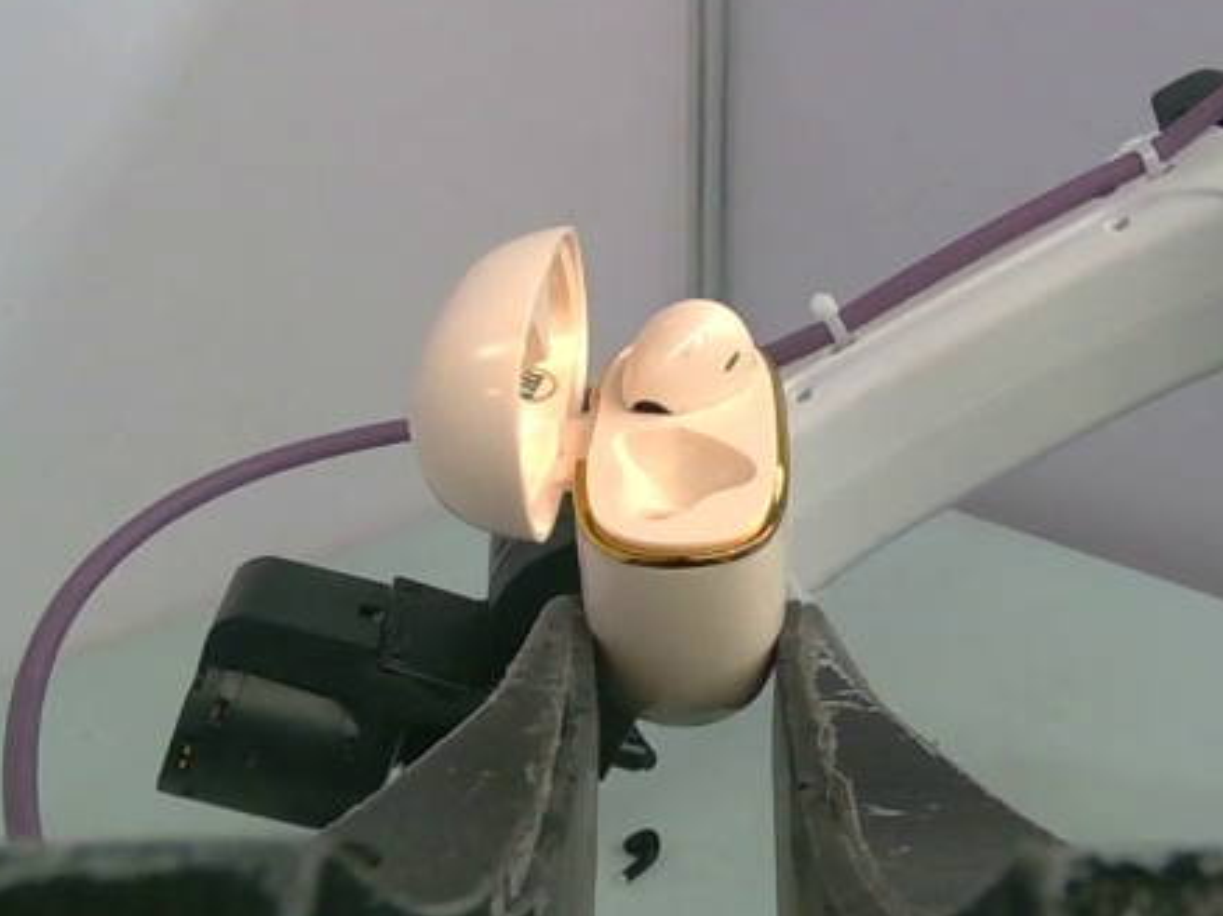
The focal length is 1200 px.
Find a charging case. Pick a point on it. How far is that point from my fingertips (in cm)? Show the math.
Where the fingertips would meet: at (700, 624), depth ≈ 14.9 cm
Charging case: at (526, 437), depth ≈ 11.7 cm
Ahead = object depth - fingertip depth = 11.7 - 14.9 = -3.2 cm
Right of the fingertips ≈ -1.6 cm
Down from the fingertips ≈ -2.2 cm
Total distance = sqrt(ahead^2 + right^2 + down^2) = sqrt((-3.2)^2 + (-1.6)^2 + (-2.2)^2) = 4.2 cm
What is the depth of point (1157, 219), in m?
0.30
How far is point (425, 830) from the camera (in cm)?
7.9
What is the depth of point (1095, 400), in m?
0.31
